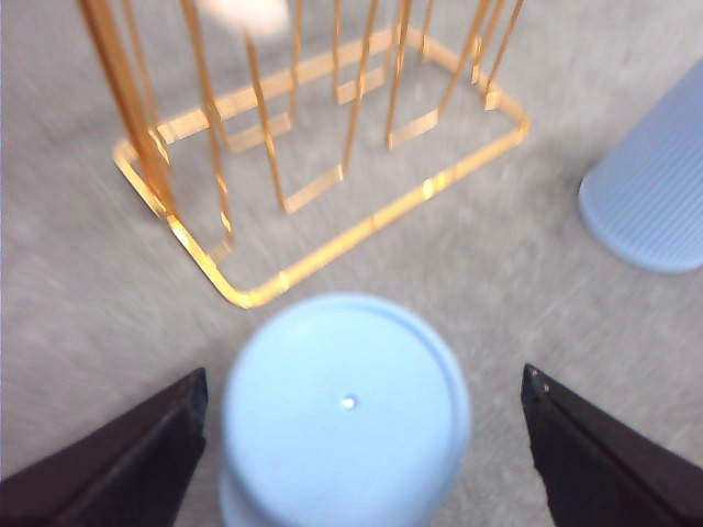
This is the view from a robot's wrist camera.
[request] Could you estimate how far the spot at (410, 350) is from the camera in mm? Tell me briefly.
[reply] Somewhere near 124 millimeters.
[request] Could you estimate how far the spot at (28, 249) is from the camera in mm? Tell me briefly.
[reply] Somewhere near 255 millimeters.
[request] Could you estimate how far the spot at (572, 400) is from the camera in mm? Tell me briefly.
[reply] Somewhere near 107 millimeters.
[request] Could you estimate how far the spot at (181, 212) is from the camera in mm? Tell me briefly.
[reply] Somewhere near 274 millimeters.
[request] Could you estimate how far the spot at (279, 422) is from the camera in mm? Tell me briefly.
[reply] Somewhere near 111 millimeters.
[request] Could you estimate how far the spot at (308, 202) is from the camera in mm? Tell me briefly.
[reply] Somewhere near 285 millimeters.
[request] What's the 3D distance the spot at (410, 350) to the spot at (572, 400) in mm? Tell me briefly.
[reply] ~38 millimeters
